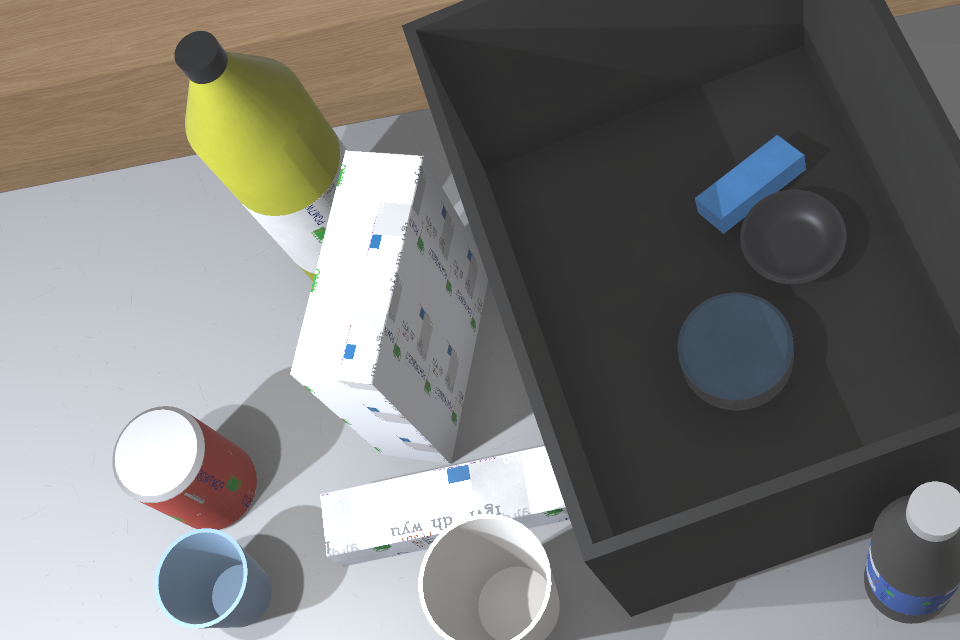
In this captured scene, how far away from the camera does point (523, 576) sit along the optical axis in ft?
3.245

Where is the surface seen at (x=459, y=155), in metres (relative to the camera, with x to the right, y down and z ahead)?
(-0.014, -0.111, 0.887)

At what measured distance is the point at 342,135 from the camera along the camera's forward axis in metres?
1.169

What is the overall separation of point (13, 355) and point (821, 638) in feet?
2.365

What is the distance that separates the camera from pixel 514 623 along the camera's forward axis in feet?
3.210

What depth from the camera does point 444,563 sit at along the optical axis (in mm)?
924

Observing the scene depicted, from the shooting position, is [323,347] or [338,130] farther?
[338,130]

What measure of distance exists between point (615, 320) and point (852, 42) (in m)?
0.275

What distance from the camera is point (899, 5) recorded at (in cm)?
209.3

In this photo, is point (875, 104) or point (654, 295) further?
point (654, 295)

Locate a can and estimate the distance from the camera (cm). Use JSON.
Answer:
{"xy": [184, 469], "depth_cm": 96.6}

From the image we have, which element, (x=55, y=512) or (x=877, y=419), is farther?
(x=55, y=512)

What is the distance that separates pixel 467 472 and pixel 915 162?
1.271 feet

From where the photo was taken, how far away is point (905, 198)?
3.123ft

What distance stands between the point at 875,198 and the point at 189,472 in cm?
56.5

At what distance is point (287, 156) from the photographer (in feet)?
2.983

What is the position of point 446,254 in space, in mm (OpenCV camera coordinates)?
(-25, -48, 972)

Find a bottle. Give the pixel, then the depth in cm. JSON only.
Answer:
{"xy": [915, 554], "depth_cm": 76.7}

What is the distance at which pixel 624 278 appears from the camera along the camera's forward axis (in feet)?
3.465
